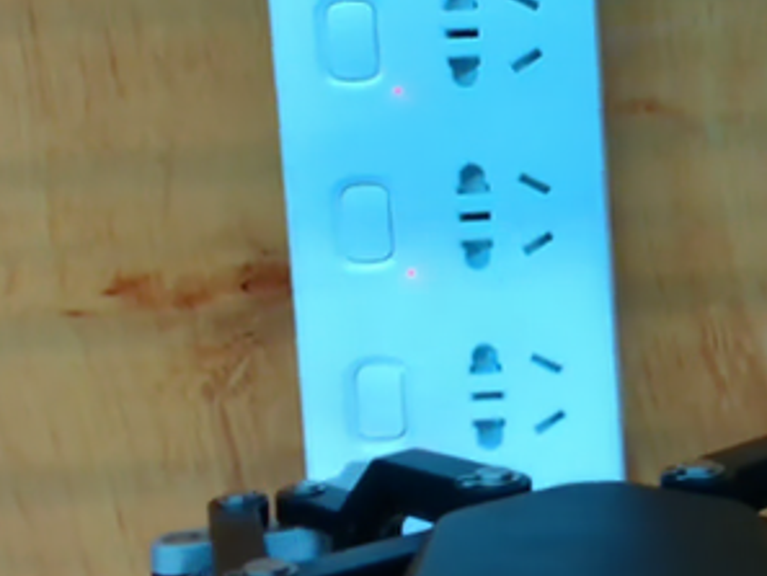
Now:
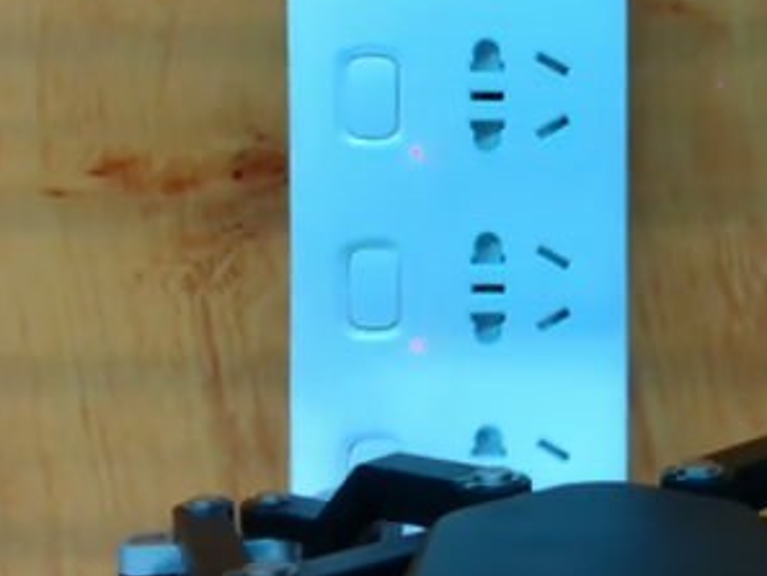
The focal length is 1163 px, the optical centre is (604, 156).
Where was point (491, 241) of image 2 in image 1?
[488, 351]
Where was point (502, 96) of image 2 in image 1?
[488, 216]
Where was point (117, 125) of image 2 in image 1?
[127, 246]
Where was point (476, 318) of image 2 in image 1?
[478, 425]
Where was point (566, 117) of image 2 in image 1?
[550, 233]
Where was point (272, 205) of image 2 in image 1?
[279, 314]
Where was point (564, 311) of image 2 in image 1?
[560, 413]
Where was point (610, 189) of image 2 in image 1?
[596, 297]
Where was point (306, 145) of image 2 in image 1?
[307, 272]
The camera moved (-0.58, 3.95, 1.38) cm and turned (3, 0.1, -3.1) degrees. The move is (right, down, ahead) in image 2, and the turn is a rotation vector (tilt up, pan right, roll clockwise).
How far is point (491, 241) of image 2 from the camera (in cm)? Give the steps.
In image 1: (488, 351)
Lens distortion: small
Corrected for the turn = (488, 351) rotated by (-3, -0.1, 3.1) degrees = (473, 408)
Disparity in y = 408 − 241 = 167 px
Pixels from centre = 408 − 156 = 252 px
Depth = (focal length × move down − pixels from centre × move ahead) ÷ disparity = (1163 × 3.95 − 252 × 1.38) ÷ 167 = (4593.85 − 347.76) ÷ 167 = 4246.09 ÷ 167 = 25.4 cm
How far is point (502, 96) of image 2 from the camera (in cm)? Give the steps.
In image 1: (488, 216)
Lens distortion: small
Corrected for the turn = (488, 216) rotated by (-3, -0.1, 3.1) degrees = (481, 271)
Disparity in y = 271 − 96 = 175 px
Pixels from centre = 271 − 156 = 115 px
Depth = (focal length × move down − pixels from centre × move ahead) ÷ disparity = (1163 × 3.95 − 115 × 1.38) ÷ 175 = (4593.85 − 158.7) ÷ 175 = 4435.15 ÷ 175 = 25.3 cm
